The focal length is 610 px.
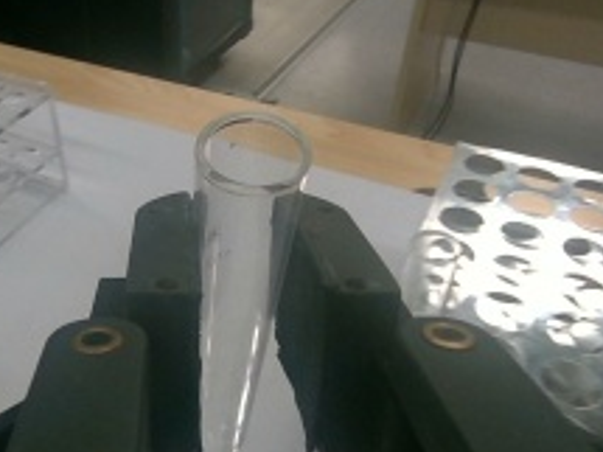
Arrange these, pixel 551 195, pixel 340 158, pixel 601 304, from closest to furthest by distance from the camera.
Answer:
1. pixel 601 304
2. pixel 551 195
3. pixel 340 158

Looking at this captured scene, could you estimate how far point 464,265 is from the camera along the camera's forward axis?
0.821ft

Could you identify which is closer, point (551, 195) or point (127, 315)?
point (127, 315)

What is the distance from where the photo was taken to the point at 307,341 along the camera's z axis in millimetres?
86

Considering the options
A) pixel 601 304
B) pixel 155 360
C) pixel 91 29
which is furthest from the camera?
pixel 91 29

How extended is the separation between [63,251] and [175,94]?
0.235 metres

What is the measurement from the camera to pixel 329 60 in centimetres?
216.8

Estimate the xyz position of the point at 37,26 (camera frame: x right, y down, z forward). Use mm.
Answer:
(-606, -463, 1343)

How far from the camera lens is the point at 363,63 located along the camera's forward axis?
217.3 cm

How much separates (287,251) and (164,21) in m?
1.562

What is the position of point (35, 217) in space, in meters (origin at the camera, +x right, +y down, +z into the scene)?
(-0.163, -0.006, 0.354)

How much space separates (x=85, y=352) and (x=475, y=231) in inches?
8.80

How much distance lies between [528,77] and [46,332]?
6.955 feet

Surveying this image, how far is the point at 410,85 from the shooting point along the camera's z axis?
1.645 meters

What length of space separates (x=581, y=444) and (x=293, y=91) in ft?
6.466

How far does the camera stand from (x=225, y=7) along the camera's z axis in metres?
1.885

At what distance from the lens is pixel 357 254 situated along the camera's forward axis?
0.088 metres

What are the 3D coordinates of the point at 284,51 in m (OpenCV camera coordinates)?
(-0.067, -0.610, 2.194)

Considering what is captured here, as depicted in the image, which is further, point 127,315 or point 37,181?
point 37,181

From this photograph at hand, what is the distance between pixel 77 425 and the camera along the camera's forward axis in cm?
5.4

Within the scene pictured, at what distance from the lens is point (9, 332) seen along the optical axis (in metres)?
0.286

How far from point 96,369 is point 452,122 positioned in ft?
6.244
